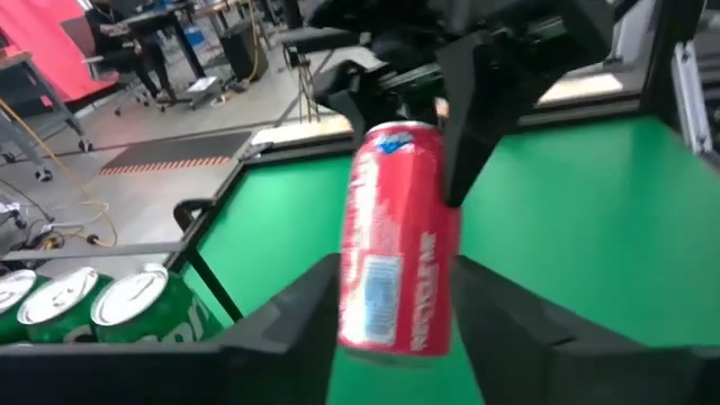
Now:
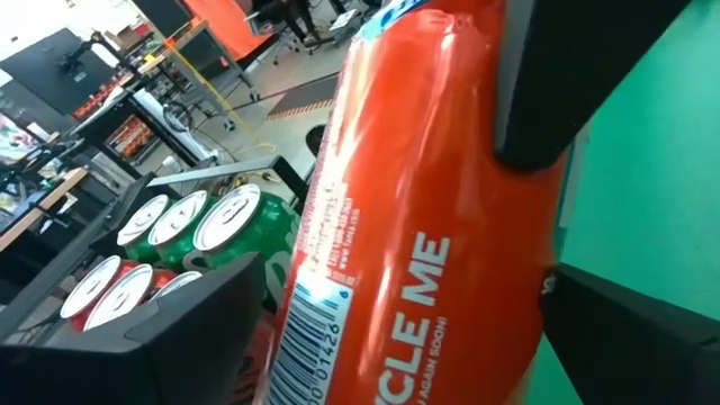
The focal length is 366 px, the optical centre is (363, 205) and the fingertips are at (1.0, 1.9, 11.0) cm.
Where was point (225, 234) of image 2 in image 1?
[132, 309]
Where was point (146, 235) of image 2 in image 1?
[14, 313]
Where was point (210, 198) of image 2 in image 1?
[100, 275]
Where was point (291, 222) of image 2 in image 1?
[193, 297]
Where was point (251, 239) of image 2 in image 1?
[156, 314]
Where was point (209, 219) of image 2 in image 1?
[106, 296]
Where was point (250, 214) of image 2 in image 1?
[159, 290]
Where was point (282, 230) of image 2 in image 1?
[185, 305]
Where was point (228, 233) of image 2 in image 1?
[136, 308]
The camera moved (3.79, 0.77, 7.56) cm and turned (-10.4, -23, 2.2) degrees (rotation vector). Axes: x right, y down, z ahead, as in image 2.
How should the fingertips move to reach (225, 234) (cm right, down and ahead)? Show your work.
In image 1: (132, 309)
Lens distortion: small
With the camera's turn undone = (132, 309) rotated by (10.4, 23, -2.2) degrees = (310, 235)
Disparity in x = 310 - 225 = 85 px
Pixels from centre = 310 - 363 = -53 px
Depth = (focal length * move right - pixels from centre * move ahead) / disparity = (366 * 3.79 - (-53) * 7.56) / 85 = (1387.14 - (-400.68)) / 85 = 1787.82 / 85 = 21.0 cm
Right of the camera = (x - centre x) * depth / focal length = (225 - 363) * 21.0 / 366 = -7.9 cm
Down from the camera = (y - centre y) * depth / focal length = (234 - 205) * 21.0 / 366 = 1.7 cm
Offset = (right, down, depth) - fingertips = (-7.9, 1.7, 21.0) - (1.0, 1.9, 11.0) = (-8.9, -0.2, 10.0) cm
Is that point where the fingertips would close? no
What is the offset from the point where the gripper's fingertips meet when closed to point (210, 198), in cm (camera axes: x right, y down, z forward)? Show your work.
In image 1: (100, 275)
Lens distortion: small
With the camera's turn undone = (100, 275) rotated by (10.4, 23, -2.2) degrees = (284, 207)
Disparity in x = 284 - 210 = 74 px
Pixels from centre = 284 - 363 = -79 px
Depth = (focal length * move right - pixels from centre * move ahead) / disparity = (366 * 3.79 - (-79) * 7.56) / 74 = (1387.14 - (-597.24)) / 74 = 1984.38 / 74 = 26.8 cm
Right of the camera = (x - centre x) * depth / focal length = (210 - 363) * 26.8 / 366 = -11.2 cm
Down from the camera = (y - centre y) * depth / focal length = (198 - 205) * 26.8 / 366 = -0.5 cm
Offset = (right, down, depth) - fingertips = (-11.2, -0.5, 26.8) - (1.0, 1.9, 11.0) = (-12.2, -2.4, 15.8) cm
Is that point where the fingertips would close? no
